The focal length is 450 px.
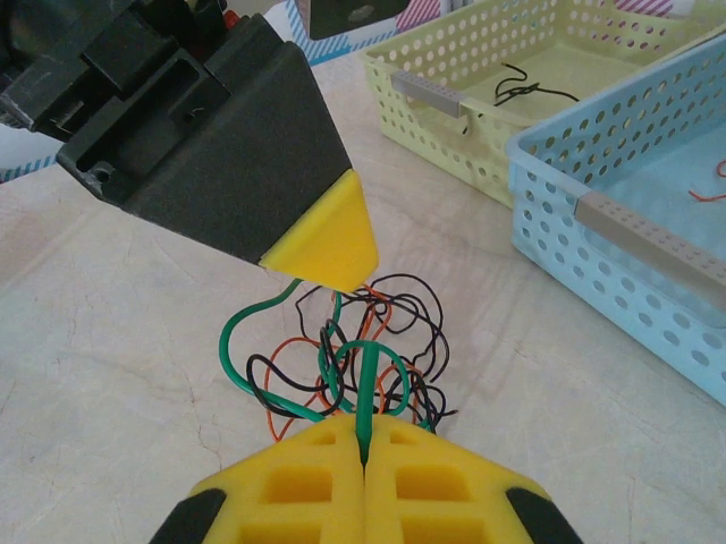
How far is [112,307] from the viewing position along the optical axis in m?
0.343

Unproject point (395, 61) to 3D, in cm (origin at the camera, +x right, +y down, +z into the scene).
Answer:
(3.6, -20.4, 42.6)

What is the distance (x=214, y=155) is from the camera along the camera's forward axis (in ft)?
0.349

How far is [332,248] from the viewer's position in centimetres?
12.2

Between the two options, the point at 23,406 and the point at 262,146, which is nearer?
the point at 262,146

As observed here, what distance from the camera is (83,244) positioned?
1.339 feet

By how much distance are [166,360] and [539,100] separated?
0.420 m

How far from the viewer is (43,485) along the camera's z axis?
0.249 metres

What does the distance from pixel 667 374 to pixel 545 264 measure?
3.61 inches

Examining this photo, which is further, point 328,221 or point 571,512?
point 571,512

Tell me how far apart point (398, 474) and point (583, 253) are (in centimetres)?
22.1

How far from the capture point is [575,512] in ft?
0.655

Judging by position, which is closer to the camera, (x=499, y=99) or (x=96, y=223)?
(x=96, y=223)

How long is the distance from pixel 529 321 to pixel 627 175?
0.539ft

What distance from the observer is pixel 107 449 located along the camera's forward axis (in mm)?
259

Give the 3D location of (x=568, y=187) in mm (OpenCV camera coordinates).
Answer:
(108, -44, 226)

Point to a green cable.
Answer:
[365, 385]

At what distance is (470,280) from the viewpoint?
0.304m
